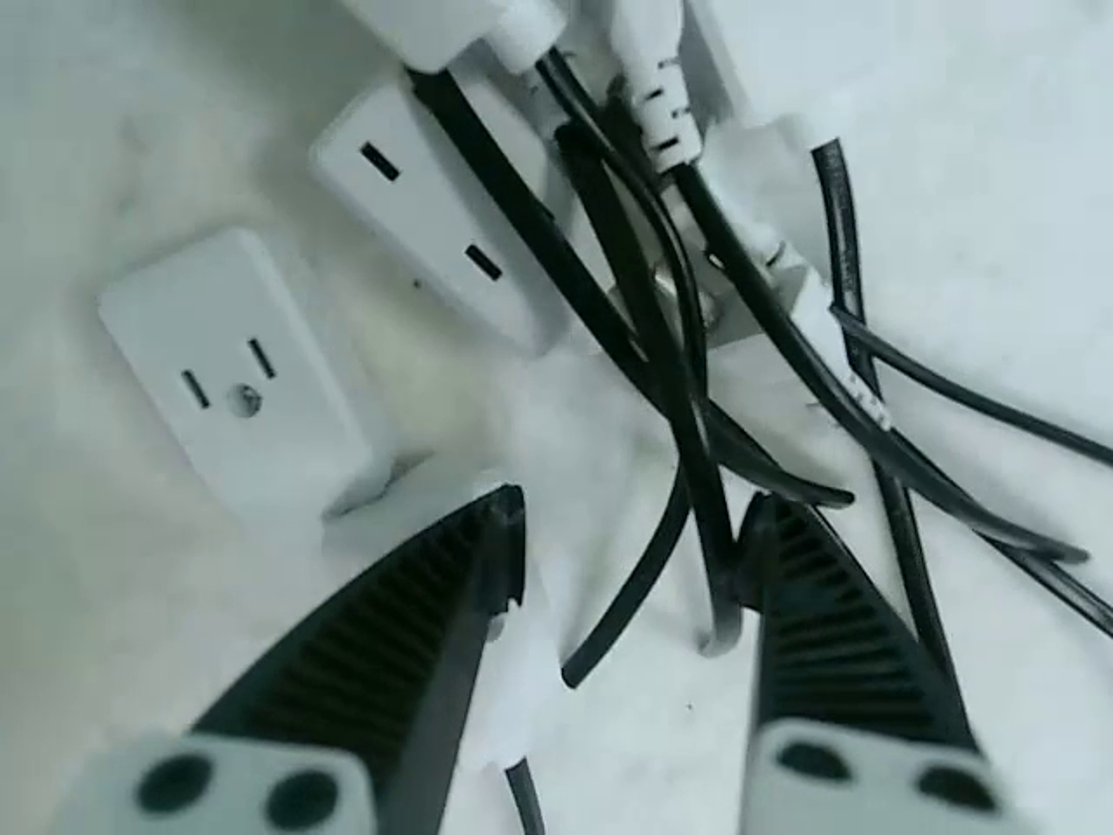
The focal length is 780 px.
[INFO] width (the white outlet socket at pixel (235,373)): 3 centimetres.
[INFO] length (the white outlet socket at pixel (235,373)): 5 centimetres.
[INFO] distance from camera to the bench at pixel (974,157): 14 centimetres.
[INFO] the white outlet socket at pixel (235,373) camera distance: 13 centimetres.
